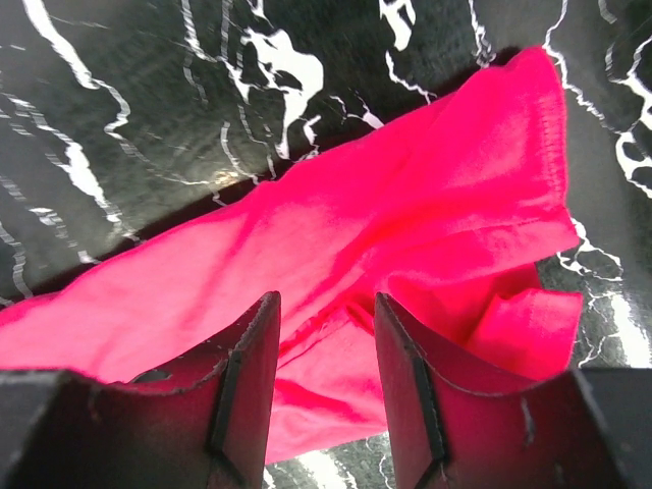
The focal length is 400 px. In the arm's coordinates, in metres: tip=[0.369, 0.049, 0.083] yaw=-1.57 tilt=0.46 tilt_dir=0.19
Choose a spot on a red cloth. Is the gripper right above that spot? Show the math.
Red cloth: at (435, 211)
Going straight down, the gripper lands at: (335, 251)
Error right in the picture ≈ 0.044 m
Error up in the picture ≈ 0.021 m
Picture right, in the arm's axes = (cos(yaw), sin(yaw)) = (cos(-1.57), sin(-1.57)) = (0.001, -1.000)
Picture up, in the arm's axes = (-sin(yaw), cos(yaw)) = (1.000, 0.001)
Move = error right × picture right + error up × picture up = 0.044 × (0.001, -1.000) + 0.021 × (1.000, 0.001) = (0.021, -0.044) m
New position = tip + move = (0.369, 0.049) + (0.021, -0.044) = (0.390, 0.005) m
Distance to move = √(0.021² + (-0.044)²) = 0.049 m
Lined up (within 0.02 m)? 0.049 ≥ 0.02, so no
